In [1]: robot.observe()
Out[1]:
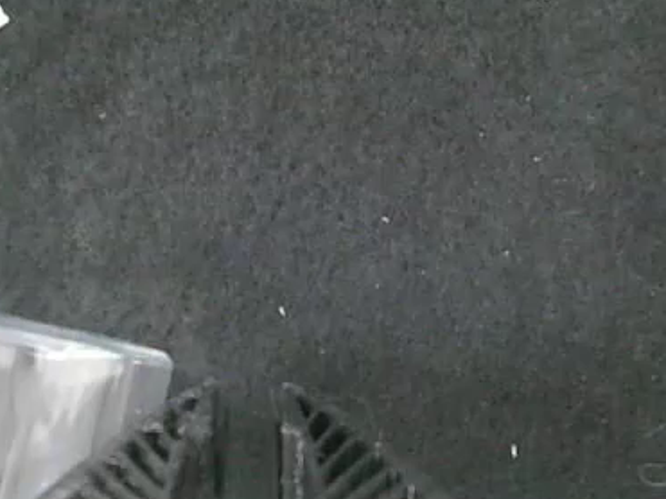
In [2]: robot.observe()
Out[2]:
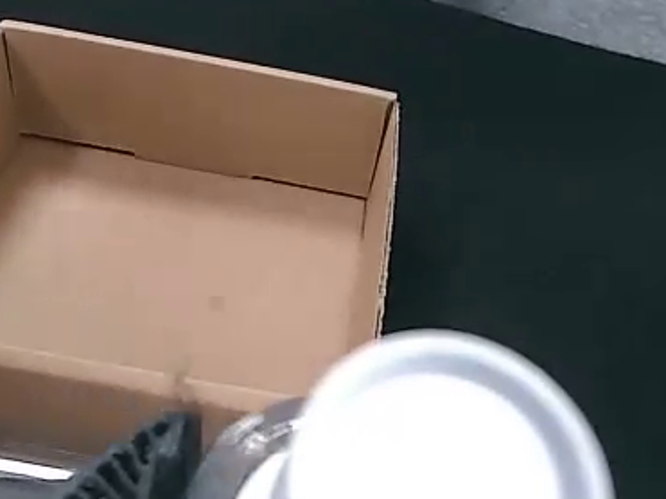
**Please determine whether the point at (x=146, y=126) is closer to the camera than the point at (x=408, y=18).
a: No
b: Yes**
b

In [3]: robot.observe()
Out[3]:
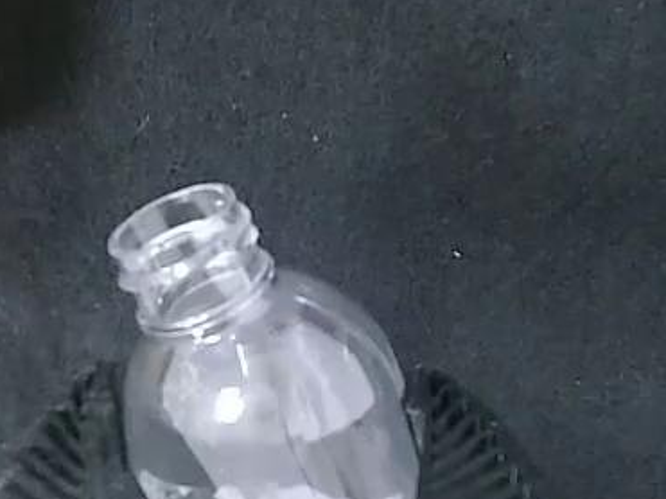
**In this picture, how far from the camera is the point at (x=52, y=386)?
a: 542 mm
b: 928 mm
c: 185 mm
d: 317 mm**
c

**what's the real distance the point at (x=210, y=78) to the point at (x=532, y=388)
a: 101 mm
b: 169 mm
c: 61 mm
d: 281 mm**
a

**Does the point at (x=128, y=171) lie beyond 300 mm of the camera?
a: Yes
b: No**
b

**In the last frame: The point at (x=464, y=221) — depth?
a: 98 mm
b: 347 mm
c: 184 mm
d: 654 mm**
c

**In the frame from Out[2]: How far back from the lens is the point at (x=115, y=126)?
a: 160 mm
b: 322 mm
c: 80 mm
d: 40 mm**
b

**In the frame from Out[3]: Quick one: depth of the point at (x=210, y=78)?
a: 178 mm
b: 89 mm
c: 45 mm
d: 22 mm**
a

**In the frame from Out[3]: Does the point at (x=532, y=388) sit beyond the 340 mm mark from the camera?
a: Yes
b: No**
b

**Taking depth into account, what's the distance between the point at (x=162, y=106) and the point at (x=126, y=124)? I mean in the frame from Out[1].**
7 mm

